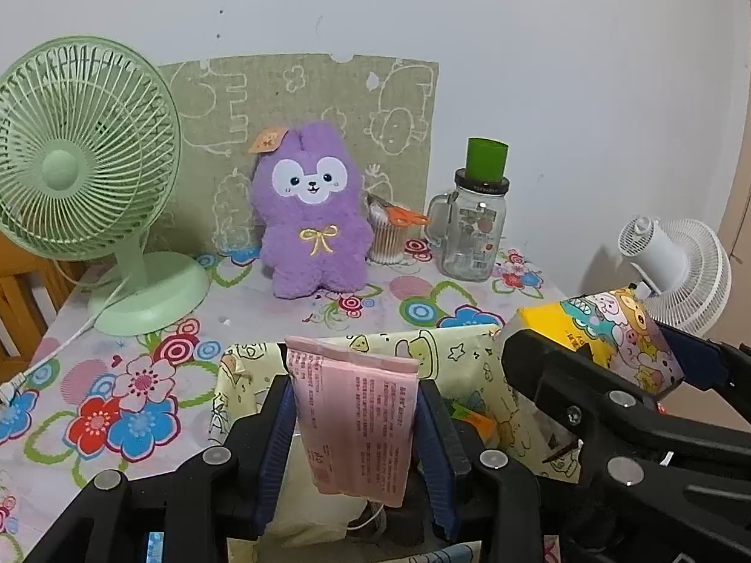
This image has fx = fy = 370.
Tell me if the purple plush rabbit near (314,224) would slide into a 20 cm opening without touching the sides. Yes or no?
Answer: Yes.
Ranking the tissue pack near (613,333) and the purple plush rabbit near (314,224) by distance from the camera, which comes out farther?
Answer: purple plush rabbit
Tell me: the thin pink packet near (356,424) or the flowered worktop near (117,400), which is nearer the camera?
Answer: thin pink packet
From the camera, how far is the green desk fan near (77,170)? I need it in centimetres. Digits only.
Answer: 22.9
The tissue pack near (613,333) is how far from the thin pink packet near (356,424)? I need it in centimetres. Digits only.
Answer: 9.5
